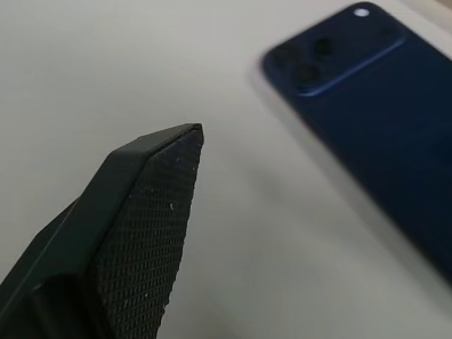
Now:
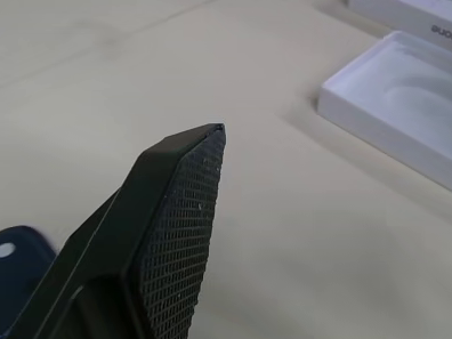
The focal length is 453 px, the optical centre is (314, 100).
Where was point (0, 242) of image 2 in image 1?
[355, 9]
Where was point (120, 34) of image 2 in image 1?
out of view
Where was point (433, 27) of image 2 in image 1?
out of view
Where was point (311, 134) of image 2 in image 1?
out of view
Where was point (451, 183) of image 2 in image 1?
out of view
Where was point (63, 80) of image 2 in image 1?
out of view
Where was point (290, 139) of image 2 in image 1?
out of view
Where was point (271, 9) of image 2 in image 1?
out of view
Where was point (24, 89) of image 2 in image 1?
out of view
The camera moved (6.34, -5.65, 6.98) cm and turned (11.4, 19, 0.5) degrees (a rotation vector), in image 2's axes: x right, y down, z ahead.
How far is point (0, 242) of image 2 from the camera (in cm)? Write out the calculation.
Match in image 1: (355, 9)
Lens distortion: too large to triangulate
Depth ≈ 17.6 cm
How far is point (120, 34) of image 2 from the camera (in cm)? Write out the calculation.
Match in image 1: out of view, so can't triangulate
Depth ≈ 30.7 cm
